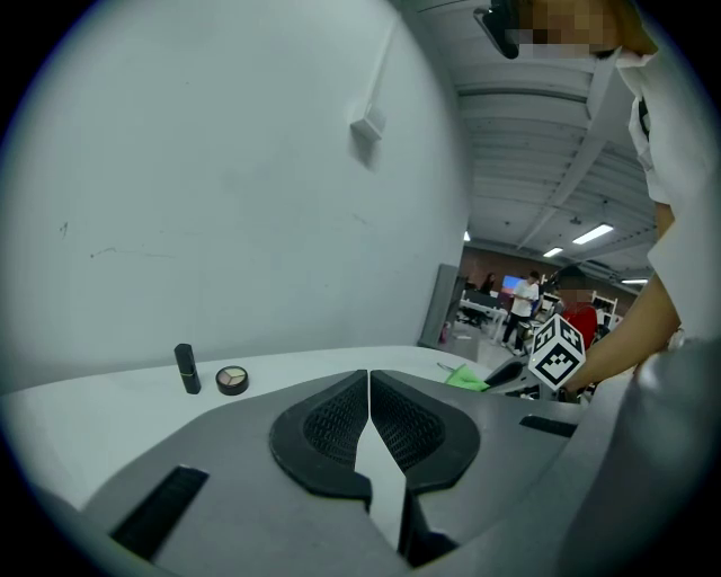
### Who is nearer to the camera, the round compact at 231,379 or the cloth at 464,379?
round compact

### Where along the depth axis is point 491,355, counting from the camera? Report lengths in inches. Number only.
84.7

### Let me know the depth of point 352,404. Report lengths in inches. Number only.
3.2

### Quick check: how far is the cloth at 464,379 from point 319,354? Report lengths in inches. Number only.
12.1

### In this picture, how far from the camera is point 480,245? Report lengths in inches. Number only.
151.0

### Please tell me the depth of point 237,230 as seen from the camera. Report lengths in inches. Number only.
9.4

